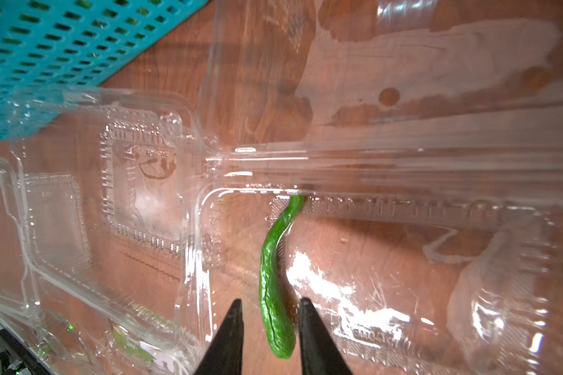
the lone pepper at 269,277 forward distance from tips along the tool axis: 4.2 cm.
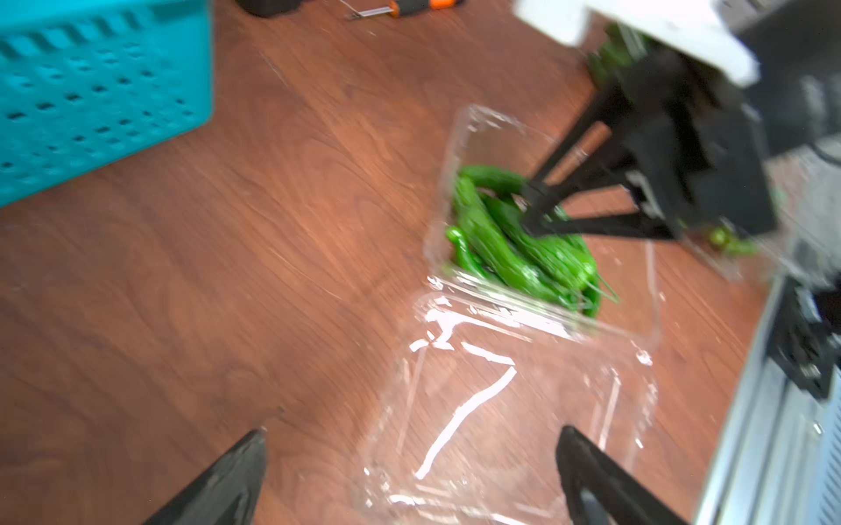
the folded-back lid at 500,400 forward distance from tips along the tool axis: 8.5 cm.
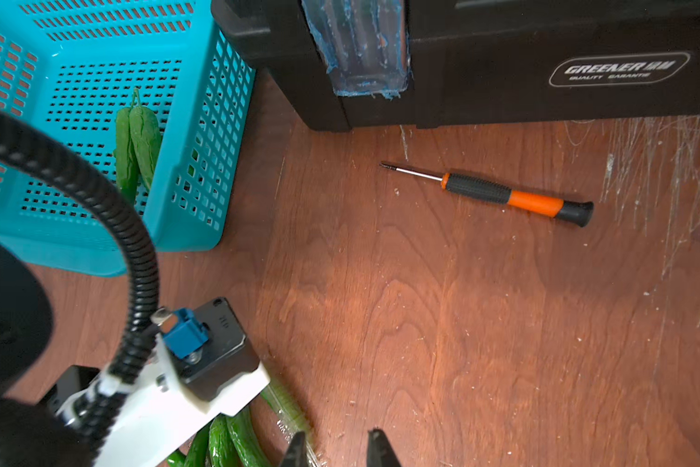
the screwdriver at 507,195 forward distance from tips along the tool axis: 15.4 cm.
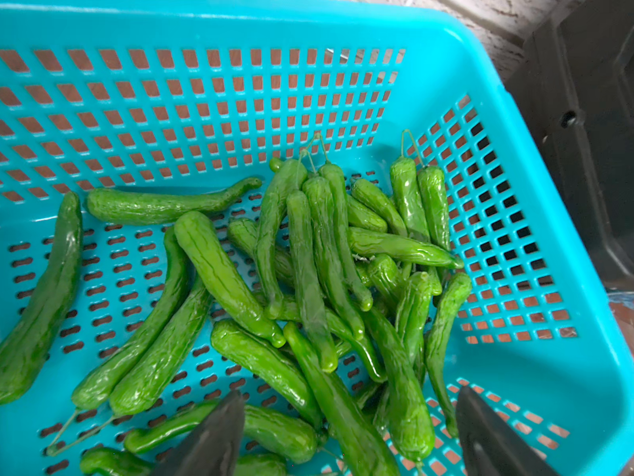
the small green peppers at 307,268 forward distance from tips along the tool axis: 7.6 cm.
